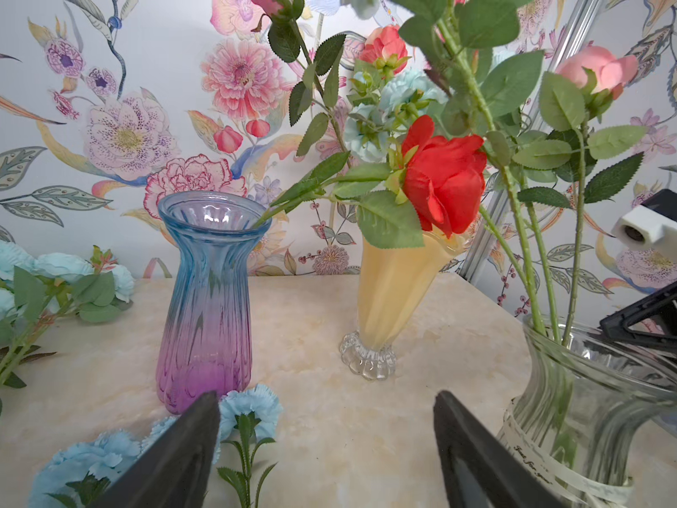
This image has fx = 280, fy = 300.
depth of the yellow vase at (395, 285)
Measure in centimeters. Answer in a sentence.
The distance from the camera to the yellow vase at (395, 285) is 35.8 cm.
For this image, determine the depth of the blue-to-purple vase at (206, 308). Measure in centimeters. Answer in a sentence.
The camera sees the blue-to-purple vase at (206, 308) at a depth of 26.7 cm.
How much distance separates the camera from the spot at (366, 212)? Measure in centimeters. Answer in a sentence.
The camera is separated from the spot at (366, 212) by 19.9 cm.
Find the distance between the spot at (579, 162) and the camera. Measure in centimeters. Answer in a sentence.
In this image, the depth of the spot at (579, 162) is roughly 23.2 cm.
Which of the spot at (79, 422) and the spot at (456, 385) is at the front, depth-wise? Answer in a sentence.
Between the spot at (79, 422) and the spot at (456, 385), the one more in the foreground is the spot at (79, 422).
